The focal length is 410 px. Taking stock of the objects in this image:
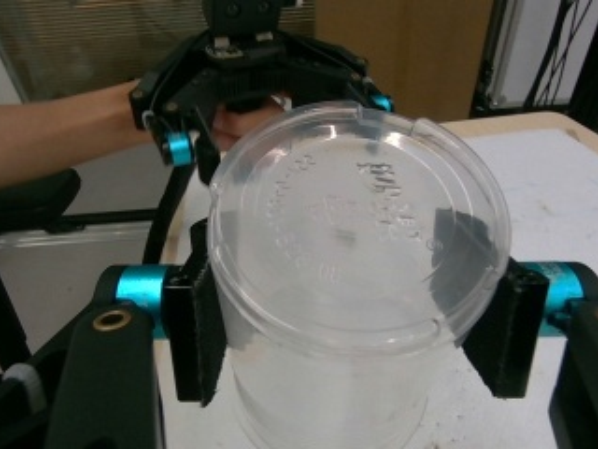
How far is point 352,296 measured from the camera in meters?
0.07

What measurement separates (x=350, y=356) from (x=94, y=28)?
2482mm

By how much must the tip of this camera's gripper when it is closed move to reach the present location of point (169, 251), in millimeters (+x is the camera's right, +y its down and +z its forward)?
(-142, 22, 308)

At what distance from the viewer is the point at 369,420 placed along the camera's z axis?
88mm

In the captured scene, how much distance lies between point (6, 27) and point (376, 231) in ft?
8.56

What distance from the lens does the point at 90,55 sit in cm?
213.9

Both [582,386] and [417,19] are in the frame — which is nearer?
[582,386]

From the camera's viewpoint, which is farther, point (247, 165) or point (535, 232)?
point (535, 232)

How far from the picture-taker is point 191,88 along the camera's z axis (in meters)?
0.21

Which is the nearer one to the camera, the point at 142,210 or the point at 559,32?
the point at 559,32

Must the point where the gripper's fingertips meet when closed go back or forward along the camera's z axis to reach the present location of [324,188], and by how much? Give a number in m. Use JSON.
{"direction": "back", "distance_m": 0.028}

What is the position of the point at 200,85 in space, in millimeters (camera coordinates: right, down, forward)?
(-53, -75, 217)

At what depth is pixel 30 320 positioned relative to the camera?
1216mm

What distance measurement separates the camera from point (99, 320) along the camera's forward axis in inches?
2.62

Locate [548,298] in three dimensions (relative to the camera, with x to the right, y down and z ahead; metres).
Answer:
(0.047, 0.014, 0.077)

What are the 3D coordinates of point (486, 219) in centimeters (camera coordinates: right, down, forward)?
(3.8, -0.1, 8.2)

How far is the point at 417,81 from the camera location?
1834 millimetres

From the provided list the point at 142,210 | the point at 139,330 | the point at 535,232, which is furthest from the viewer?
the point at 142,210

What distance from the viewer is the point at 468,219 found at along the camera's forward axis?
82 mm

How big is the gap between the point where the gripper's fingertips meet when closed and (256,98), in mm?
172

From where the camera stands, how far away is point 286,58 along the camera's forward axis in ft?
0.80

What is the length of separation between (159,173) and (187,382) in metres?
1.87

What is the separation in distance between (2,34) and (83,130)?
2.29 m

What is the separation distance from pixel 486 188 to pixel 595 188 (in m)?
0.46

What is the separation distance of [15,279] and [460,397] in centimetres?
152.9

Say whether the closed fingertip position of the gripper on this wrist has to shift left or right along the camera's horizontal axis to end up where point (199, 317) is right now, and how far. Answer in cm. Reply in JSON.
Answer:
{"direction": "left", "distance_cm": 2.6}

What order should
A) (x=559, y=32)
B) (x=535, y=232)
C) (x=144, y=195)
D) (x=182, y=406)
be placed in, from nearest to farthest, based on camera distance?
(x=182, y=406), (x=535, y=232), (x=559, y=32), (x=144, y=195)
